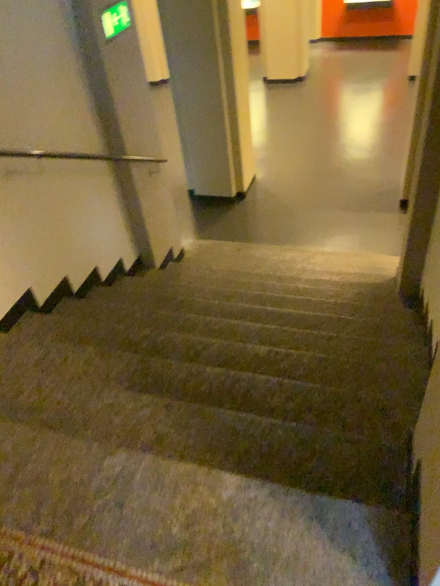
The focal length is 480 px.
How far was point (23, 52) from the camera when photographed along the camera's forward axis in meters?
2.55

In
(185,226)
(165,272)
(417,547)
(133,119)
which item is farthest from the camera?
(185,226)

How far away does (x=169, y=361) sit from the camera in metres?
2.30

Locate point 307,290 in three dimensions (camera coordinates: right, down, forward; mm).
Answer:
(650, 29, 3568)

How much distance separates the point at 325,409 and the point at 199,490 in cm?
69

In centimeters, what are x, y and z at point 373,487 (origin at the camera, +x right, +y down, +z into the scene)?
(46, 60, 144)

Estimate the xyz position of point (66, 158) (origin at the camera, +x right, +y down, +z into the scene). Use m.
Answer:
(-0.94, -0.80, 2.99)

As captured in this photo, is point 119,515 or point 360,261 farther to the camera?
point 360,261

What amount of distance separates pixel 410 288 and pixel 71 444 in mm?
2415

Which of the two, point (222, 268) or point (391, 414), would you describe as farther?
point (222, 268)

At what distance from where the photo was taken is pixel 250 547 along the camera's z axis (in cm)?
122

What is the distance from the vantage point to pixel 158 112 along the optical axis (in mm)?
3795

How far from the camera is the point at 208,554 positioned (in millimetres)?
1222

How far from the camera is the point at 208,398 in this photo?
1.97 meters

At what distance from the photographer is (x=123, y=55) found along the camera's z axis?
322 centimetres

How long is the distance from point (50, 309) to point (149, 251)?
131 centimetres

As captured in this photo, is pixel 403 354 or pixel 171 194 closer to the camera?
pixel 403 354

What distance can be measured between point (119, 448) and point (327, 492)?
26.8 inches

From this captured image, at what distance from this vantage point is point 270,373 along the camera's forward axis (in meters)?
2.20

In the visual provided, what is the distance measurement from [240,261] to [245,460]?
2.96 metres

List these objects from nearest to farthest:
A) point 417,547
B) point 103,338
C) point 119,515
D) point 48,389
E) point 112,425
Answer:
point 417,547, point 119,515, point 112,425, point 48,389, point 103,338

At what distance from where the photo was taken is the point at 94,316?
112 inches

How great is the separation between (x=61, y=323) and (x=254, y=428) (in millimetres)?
1478
